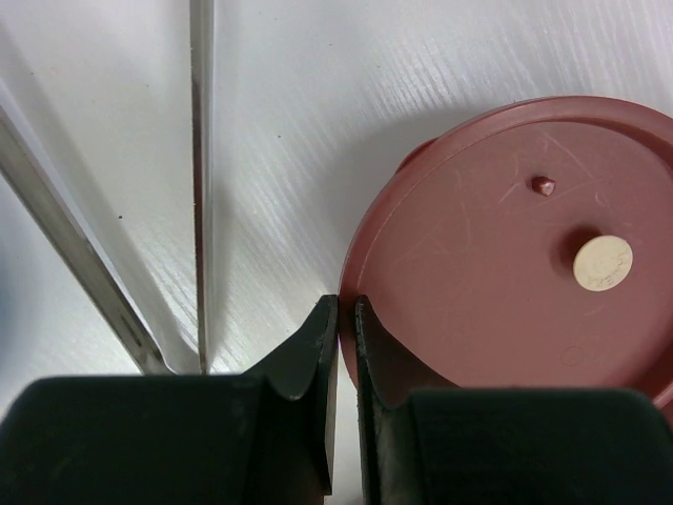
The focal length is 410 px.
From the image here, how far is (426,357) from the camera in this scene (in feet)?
0.524

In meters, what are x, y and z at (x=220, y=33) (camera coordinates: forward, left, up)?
(0.151, 0.045, 0.082)

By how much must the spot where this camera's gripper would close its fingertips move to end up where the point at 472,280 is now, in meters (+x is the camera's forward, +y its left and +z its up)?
(0.000, -0.047, 0.009)

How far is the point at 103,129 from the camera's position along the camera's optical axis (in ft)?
0.513

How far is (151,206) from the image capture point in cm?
16.7

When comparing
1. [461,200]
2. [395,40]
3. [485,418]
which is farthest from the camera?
[395,40]

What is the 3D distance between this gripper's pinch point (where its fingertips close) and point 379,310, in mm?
13

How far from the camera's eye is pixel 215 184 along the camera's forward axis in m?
0.168

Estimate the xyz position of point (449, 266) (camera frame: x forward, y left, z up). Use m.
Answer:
(0.147, -0.038, -0.005)

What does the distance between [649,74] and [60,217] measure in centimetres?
25.5

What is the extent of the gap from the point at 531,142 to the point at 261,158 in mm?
100

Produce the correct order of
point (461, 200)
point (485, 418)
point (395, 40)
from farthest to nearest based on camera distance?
point (395, 40) → point (461, 200) → point (485, 418)

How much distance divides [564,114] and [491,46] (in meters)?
0.062

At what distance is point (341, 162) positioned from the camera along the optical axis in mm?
172

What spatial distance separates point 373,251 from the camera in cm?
14.2

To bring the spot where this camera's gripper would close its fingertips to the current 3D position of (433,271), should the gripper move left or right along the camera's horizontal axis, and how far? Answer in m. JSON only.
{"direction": "right", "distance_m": 0.032}

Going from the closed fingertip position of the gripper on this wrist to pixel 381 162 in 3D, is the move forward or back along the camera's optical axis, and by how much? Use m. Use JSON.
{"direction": "forward", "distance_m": 0.024}

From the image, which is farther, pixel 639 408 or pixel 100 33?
pixel 100 33

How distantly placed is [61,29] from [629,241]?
8.50 inches

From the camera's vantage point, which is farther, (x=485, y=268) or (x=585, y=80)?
(x=585, y=80)

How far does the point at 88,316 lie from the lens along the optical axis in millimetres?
178

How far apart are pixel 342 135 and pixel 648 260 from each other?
12.4cm

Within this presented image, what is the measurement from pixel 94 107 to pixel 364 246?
11.5 cm

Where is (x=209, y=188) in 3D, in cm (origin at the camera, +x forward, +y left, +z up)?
(16.8, 5.4, 2.6)

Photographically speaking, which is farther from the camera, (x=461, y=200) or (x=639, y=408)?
(x=461, y=200)

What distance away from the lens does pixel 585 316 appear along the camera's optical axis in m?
0.156

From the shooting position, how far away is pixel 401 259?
0.474 ft
